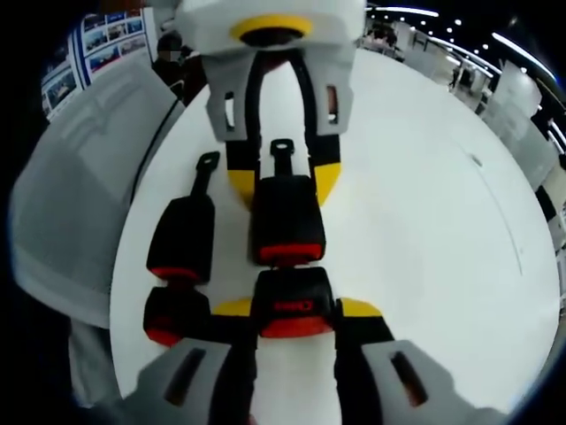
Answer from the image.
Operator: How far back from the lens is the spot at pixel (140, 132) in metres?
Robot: Along the camera's viewing axis, the spot at pixel (140, 132) is 0.229 m out.
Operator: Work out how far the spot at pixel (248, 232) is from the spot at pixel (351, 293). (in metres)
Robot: distance from the spot at pixel (248, 232) to the spot at pixel (351, 293) is roughly 0.100 m
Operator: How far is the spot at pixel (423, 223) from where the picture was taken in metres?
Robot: Along the camera's viewing axis, the spot at pixel (423, 223) is 0.160 m out.
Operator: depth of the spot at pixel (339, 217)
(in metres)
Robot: From the lens, the spot at pixel (339, 217) is about 0.165 m away.
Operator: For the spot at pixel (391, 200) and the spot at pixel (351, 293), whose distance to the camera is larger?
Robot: Comparing how far the spot at pixel (391, 200) and the spot at pixel (351, 293) are from the camera, the farther is the spot at pixel (391, 200).
